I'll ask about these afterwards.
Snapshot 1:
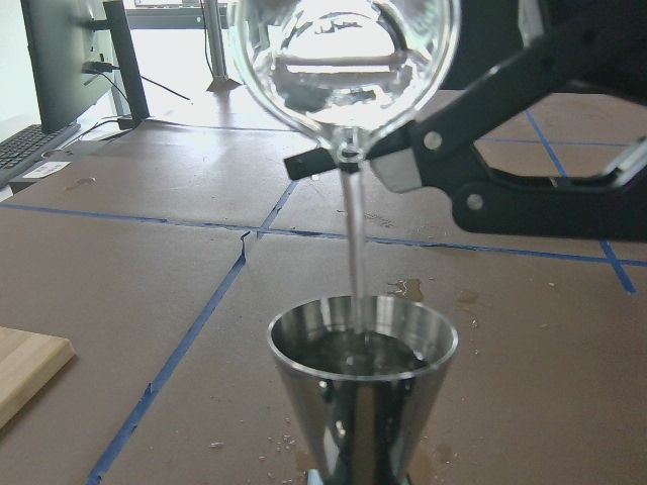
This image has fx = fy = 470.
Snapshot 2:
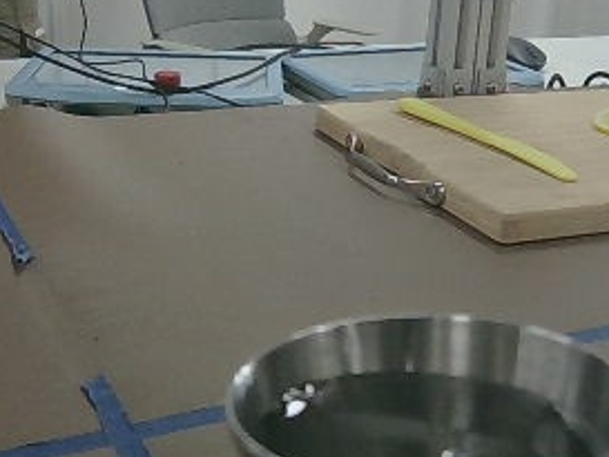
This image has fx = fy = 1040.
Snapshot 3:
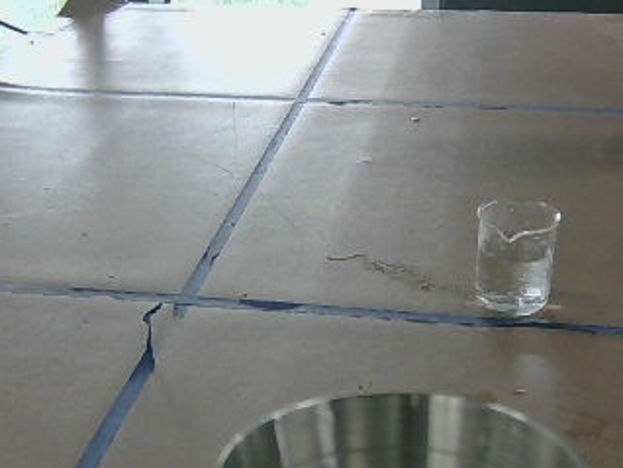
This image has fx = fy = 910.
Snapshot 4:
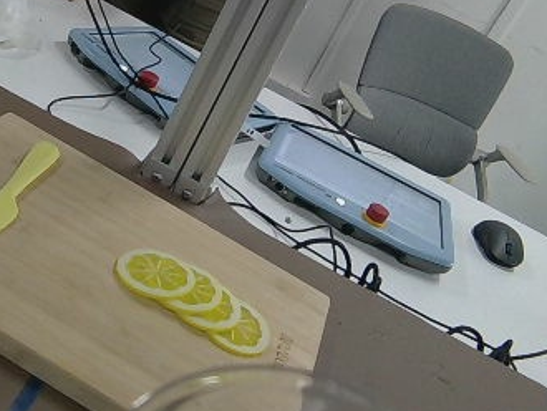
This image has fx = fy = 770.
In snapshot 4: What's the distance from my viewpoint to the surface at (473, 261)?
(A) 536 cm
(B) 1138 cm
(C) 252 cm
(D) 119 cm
D
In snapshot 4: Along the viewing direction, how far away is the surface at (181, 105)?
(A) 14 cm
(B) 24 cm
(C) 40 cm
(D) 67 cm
D
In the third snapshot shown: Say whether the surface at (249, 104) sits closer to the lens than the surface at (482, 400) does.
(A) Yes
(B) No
B
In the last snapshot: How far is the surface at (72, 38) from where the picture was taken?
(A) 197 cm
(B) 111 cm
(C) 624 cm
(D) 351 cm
B
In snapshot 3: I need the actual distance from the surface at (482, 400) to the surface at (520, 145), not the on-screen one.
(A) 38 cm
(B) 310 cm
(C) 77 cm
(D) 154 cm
A
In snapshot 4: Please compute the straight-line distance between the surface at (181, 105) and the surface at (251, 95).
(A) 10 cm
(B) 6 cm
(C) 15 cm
B
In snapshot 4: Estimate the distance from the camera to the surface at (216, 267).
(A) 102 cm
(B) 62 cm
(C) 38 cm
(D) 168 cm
B
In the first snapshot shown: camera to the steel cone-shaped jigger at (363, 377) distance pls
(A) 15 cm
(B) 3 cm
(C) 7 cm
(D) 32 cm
A
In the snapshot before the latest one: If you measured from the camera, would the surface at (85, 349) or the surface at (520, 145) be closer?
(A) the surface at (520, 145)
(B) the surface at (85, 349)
B
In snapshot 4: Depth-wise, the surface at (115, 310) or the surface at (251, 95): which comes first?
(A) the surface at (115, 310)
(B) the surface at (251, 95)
A
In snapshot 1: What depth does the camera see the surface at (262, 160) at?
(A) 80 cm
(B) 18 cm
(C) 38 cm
A
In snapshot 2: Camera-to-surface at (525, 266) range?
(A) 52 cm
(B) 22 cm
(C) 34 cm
A
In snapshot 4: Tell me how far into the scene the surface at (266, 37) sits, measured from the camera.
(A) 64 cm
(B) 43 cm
A
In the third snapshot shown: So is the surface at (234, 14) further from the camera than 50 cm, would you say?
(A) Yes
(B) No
A
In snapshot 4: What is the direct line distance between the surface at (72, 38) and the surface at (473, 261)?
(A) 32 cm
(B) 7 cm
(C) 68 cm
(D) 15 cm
C
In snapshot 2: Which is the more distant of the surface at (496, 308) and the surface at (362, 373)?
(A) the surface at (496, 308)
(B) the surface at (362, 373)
A
